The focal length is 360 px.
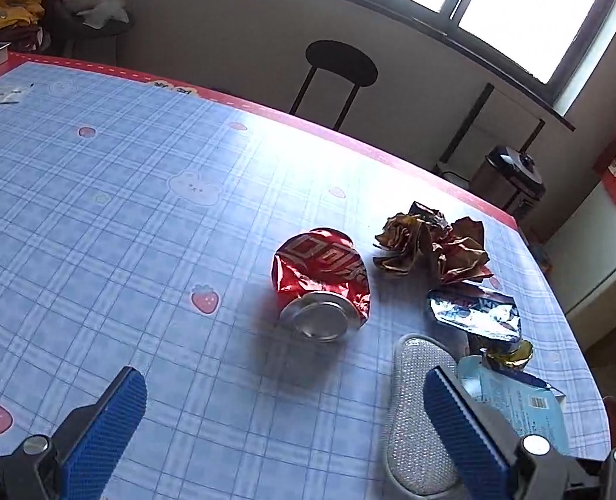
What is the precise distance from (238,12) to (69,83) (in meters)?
0.83

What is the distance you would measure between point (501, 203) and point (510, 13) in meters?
0.88

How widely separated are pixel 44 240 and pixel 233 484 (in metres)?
0.28

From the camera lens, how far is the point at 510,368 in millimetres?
340

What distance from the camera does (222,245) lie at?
14.25 inches

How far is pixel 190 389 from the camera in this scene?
25.3 centimetres

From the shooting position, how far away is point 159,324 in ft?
0.92

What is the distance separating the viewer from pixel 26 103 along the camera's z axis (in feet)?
1.36

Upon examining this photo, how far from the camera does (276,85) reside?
1.30 meters

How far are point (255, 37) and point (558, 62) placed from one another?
4.739 ft

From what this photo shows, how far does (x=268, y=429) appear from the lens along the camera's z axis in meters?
0.25

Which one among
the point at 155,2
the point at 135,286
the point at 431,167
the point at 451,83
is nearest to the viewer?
the point at 135,286

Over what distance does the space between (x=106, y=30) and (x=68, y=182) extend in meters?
0.87

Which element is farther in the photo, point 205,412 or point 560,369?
point 560,369

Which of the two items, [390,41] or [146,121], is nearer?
[146,121]

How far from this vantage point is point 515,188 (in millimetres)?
1181

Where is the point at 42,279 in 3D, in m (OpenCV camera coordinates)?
(-0.238, 0.023, 0.260)

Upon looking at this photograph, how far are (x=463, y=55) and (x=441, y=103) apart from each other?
240 mm

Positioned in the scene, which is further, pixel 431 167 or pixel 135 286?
pixel 431 167

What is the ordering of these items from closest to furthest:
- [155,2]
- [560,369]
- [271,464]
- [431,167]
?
[271,464] < [560,369] < [155,2] < [431,167]

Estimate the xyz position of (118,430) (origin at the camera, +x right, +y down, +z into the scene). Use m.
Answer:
(-0.052, 0.050, 0.081)

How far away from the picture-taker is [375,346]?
1.126 ft

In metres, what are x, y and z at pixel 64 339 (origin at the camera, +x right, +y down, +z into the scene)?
(-0.196, 0.070, 0.236)
